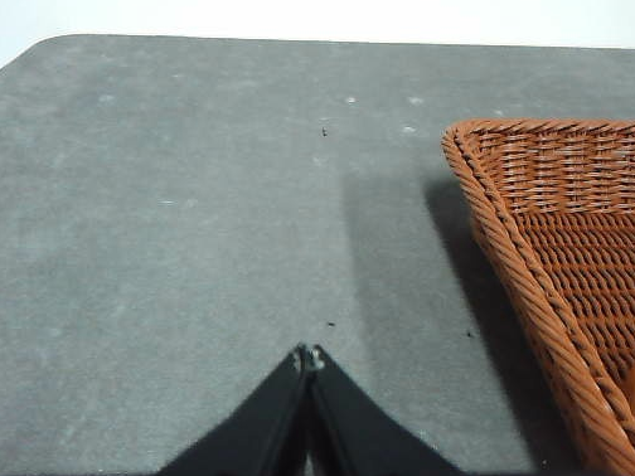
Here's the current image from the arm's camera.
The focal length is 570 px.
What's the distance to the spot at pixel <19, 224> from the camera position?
0.37 metres
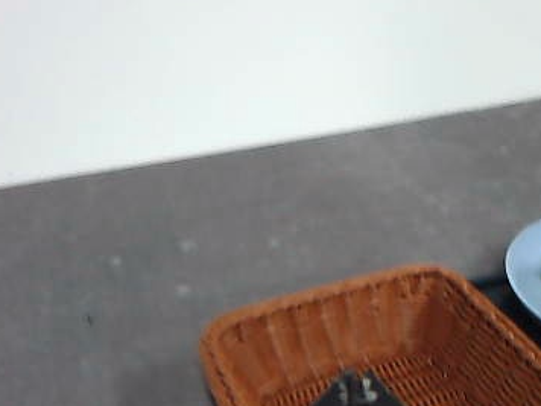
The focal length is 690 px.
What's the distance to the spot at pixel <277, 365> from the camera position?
0.48 metres
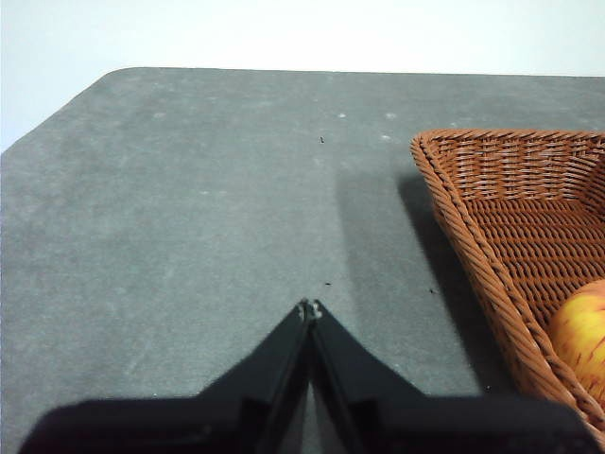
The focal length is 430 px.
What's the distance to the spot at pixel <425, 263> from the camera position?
0.33 metres
